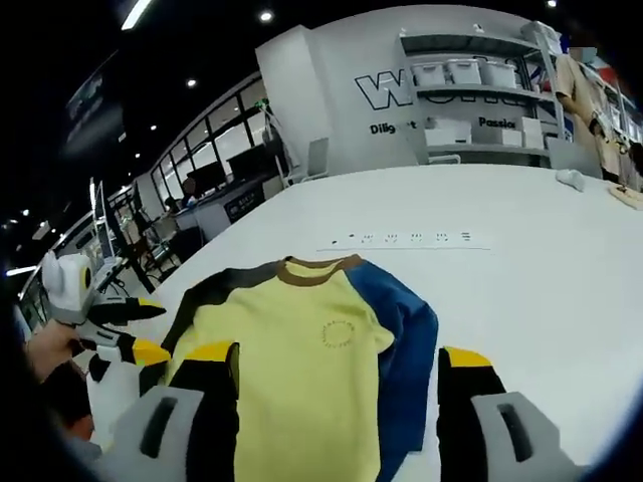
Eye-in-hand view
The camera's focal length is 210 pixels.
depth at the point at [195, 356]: 75 mm
